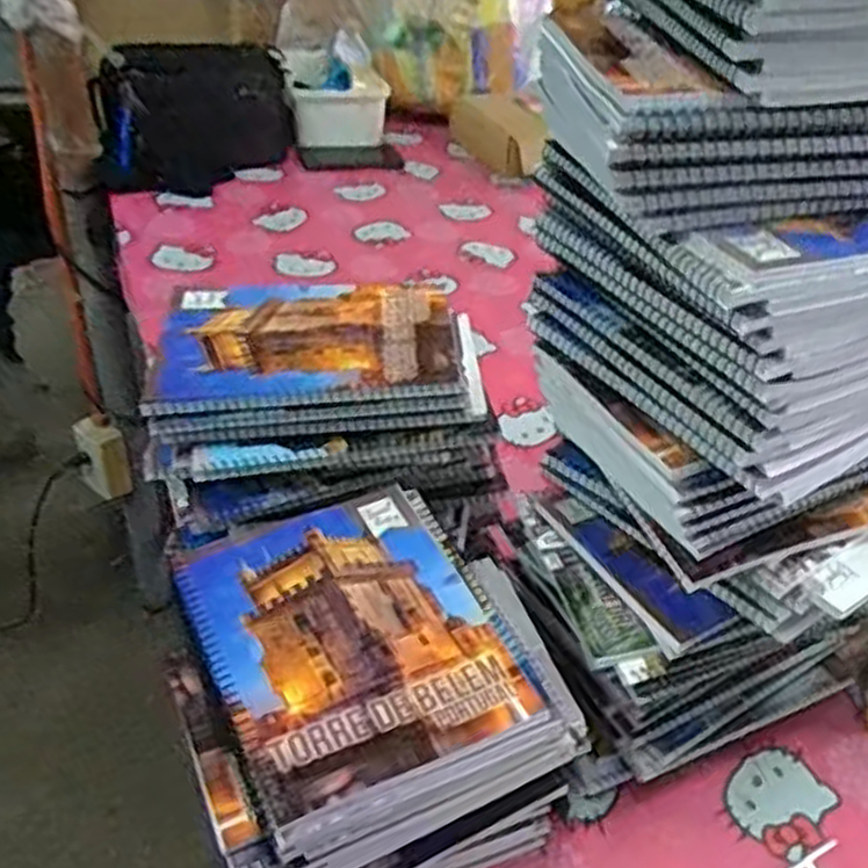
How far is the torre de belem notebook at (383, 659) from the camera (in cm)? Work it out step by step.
Opposite edges: (280, 521), (393, 805)
Real size ≈ 17.3 cm
Apparent size = sqrt((393 - 280)^2 + (805 - 521)^2) = 306 px
Focal length ≈ 930 px
Distance from the camera = focal length * real size / apparent size = 930 * 17.3 / 306 = 52.6 cm
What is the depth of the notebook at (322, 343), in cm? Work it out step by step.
Opposite edges: (152, 366), (463, 343)
Real size ≈ 21.6 cm
Apparent size = sqrt((463 - 152)^2 + (366 - 343)^2) = 312 px
Distance from the camera = focal length * real size / apparent size = 930 * 21.6 / 312 = 64.4 cm
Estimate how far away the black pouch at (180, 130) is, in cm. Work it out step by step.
Opposite edges: (99, 121), (293, 121)
Real size ≈ 28.9 cm
Apparent size = 293 - 99 = 194 px
Distance from the camera = focal length * real size / apparent size = 930 * 28.9 / 194 = 138.5 cm
